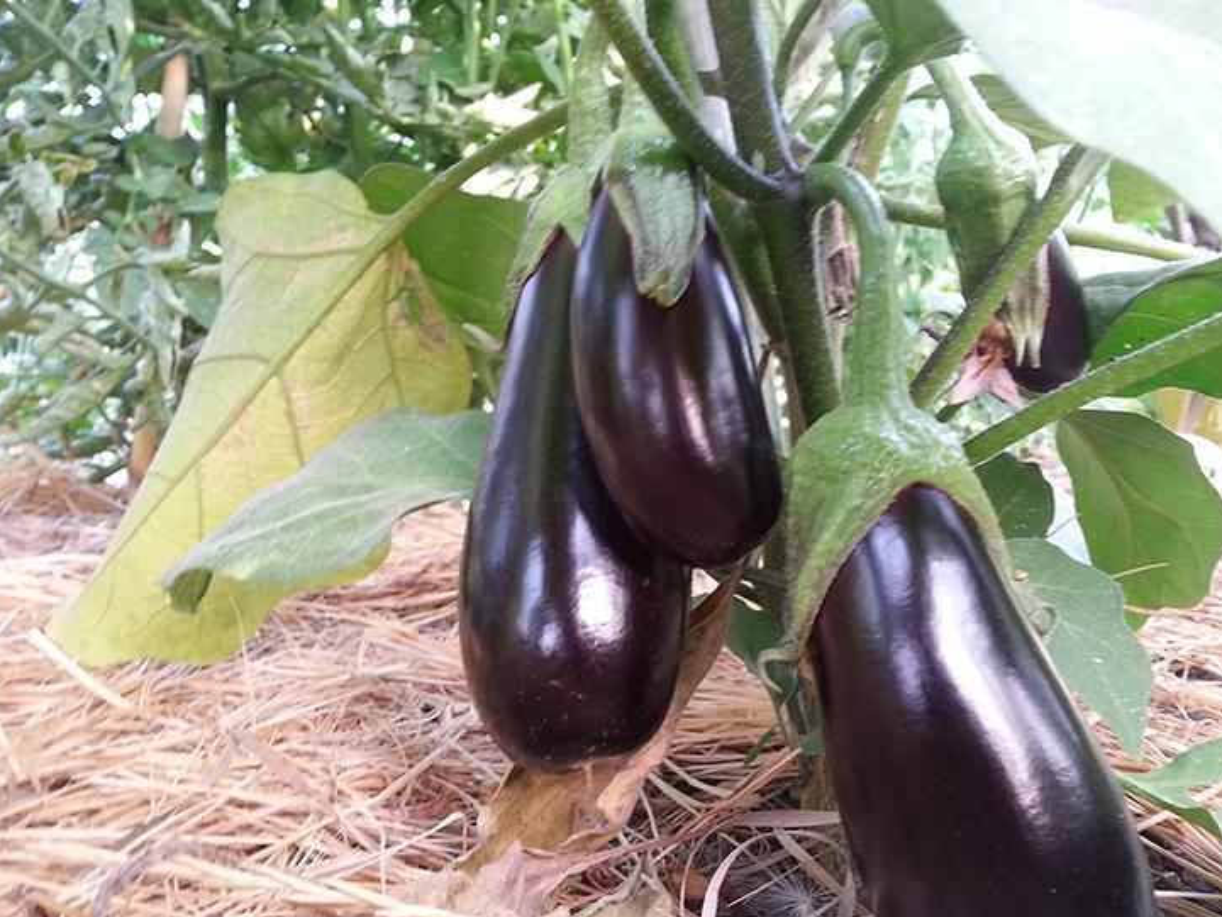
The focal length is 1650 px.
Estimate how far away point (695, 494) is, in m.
0.503
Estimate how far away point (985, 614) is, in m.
0.466
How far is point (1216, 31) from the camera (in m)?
0.363
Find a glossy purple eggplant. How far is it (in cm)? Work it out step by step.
Position in the image: (561, 565)
Edge pixels: (556, 234), (582, 758)
Size in the image = √((582 − 556)² + (758 − 234)²) = 525 px
Actual size ≈ 17.0 cm
Depth = focal length × actual size / size in the image = 1650 × 17.0 / 525 = 53.4 cm
